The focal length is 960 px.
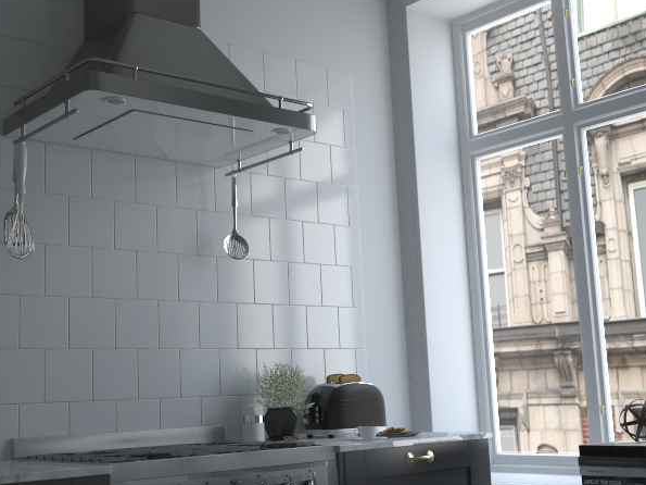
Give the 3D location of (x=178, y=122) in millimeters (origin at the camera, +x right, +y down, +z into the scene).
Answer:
(-445, -370, 2958)

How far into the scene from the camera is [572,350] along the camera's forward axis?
3904 millimetres

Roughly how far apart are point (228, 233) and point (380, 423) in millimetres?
905

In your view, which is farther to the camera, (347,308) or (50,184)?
(347,308)

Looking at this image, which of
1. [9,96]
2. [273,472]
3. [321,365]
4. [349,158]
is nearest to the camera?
[273,472]

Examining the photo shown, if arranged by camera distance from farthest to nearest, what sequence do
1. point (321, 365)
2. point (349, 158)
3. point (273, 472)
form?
point (349, 158)
point (321, 365)
point (273, 472)

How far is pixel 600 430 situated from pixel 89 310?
1997 mm

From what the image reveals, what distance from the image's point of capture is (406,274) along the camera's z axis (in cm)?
413

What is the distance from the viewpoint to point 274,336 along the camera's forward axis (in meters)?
3.63

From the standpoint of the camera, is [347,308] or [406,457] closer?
[406,457]

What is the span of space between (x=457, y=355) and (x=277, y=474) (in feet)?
5.10

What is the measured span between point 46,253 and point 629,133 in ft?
7.37

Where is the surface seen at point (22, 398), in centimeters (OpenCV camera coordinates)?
(-92, 48, 294)

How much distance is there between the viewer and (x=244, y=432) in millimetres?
3339

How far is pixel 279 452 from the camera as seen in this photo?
9.20ft

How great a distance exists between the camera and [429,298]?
4.10 meters

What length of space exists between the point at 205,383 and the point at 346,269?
83 centimetres

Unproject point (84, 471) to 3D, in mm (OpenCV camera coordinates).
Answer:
(-593, 567, 2383)

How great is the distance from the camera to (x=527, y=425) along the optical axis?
13.3 feet

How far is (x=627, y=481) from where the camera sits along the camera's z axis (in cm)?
321

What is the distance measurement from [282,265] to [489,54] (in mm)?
1444

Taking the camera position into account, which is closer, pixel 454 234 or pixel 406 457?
pixel 406 457

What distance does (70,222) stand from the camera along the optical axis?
124 inches
